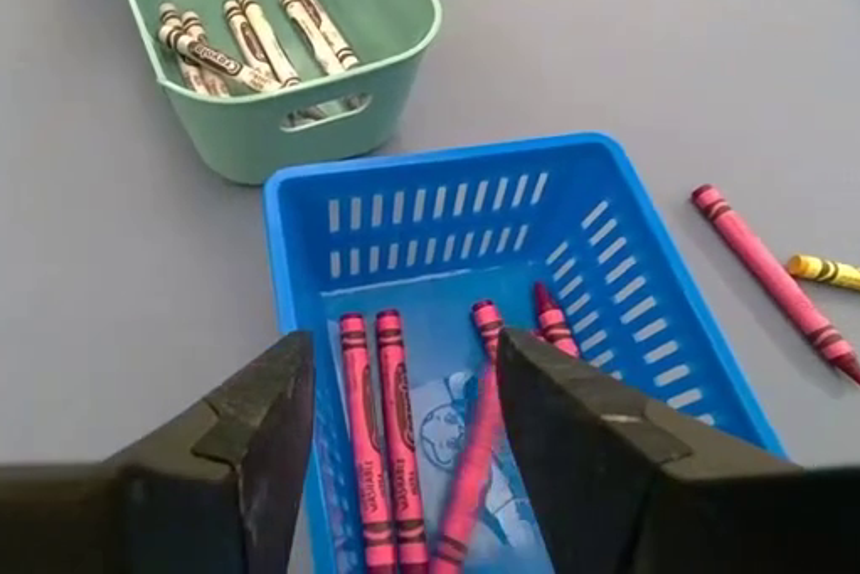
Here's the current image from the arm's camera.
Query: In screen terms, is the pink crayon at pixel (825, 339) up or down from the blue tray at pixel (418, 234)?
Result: down
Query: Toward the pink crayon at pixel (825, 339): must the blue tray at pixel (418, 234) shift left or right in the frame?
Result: right
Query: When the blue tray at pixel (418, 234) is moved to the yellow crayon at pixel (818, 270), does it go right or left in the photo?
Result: right
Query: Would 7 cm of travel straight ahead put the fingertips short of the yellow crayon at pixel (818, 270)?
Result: Yes.
